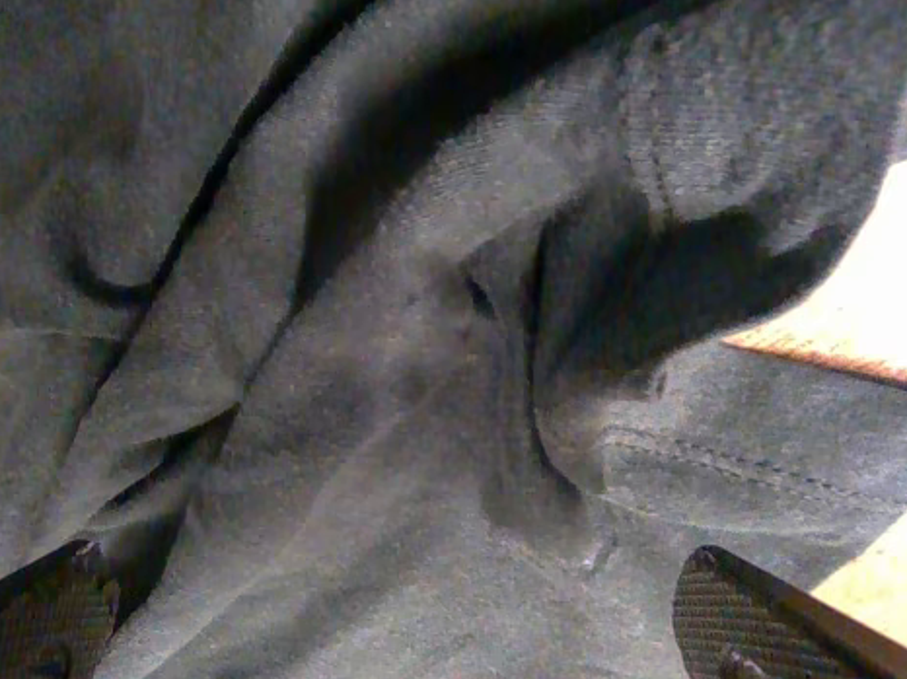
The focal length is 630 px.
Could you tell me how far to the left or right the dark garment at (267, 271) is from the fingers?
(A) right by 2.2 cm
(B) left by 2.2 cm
B
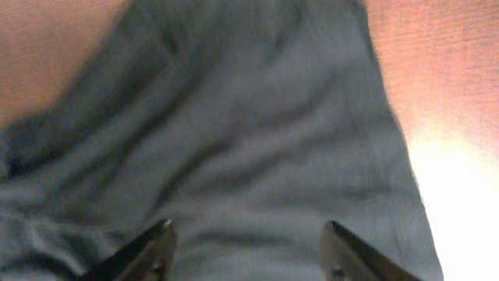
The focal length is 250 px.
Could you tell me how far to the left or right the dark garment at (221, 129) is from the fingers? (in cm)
Left by 2.0 cm.
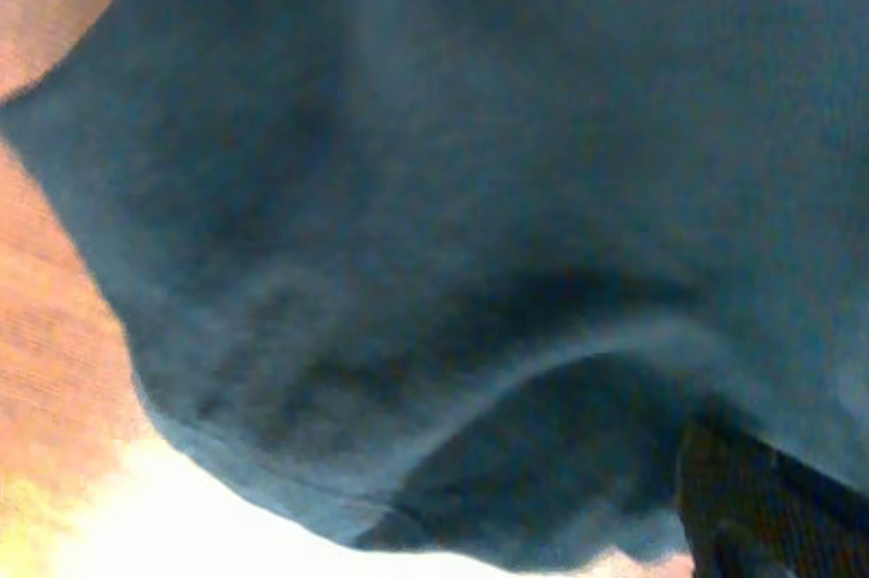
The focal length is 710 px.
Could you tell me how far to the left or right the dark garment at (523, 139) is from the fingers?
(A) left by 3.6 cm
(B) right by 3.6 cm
B
